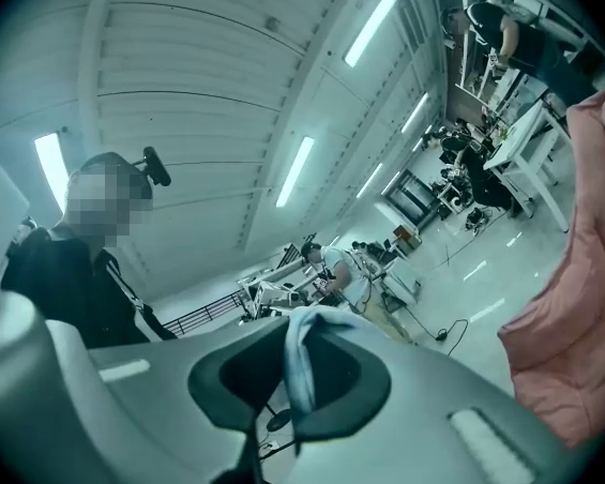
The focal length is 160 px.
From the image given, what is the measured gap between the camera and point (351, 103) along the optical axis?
90.27 inches

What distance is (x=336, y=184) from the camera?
13.255ft

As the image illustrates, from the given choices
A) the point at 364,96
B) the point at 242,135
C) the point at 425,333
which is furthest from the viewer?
the point at 364,96

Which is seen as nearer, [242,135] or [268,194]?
[242,135]

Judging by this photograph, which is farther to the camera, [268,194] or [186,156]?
[268,194]

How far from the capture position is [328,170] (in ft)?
11.627

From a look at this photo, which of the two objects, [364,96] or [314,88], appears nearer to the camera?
[314,88]

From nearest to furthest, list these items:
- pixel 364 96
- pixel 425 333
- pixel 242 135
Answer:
pixel 425 333, pixel 242 135, pixel 364 96

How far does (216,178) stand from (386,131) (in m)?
4.447

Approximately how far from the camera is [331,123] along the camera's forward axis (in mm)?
2463

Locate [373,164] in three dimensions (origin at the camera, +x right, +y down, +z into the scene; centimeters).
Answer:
(227.8, -248.0, 467.3)

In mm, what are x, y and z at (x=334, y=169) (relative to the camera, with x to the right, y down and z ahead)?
(781, -1741, 3673)

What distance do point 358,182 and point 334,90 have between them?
3369mm

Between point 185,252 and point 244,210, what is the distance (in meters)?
1.224

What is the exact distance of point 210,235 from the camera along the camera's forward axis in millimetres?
2467

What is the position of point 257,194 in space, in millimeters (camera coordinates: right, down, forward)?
(-700, -745, 2411)

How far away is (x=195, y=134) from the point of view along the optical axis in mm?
1272

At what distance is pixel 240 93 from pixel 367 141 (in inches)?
133.72

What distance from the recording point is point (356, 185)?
503.2 centimetres

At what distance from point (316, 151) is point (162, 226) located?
282.4 cm

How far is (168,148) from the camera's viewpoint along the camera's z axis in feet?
3.869

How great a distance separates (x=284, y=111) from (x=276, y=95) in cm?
21.7

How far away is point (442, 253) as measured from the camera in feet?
8.635
